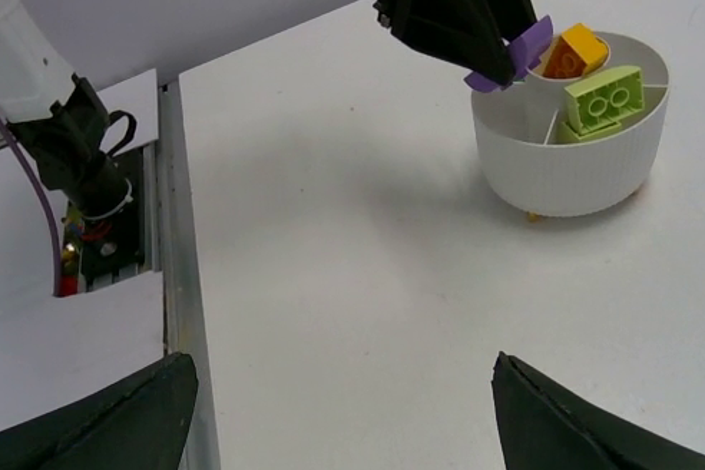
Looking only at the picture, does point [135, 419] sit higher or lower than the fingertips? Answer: lower
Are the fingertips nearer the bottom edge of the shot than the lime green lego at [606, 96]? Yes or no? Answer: yes
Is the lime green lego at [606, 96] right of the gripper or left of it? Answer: right
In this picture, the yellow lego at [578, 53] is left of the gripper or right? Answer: right
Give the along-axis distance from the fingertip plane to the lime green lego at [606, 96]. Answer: 28.2 cm
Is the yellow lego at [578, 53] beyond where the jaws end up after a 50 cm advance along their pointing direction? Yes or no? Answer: no
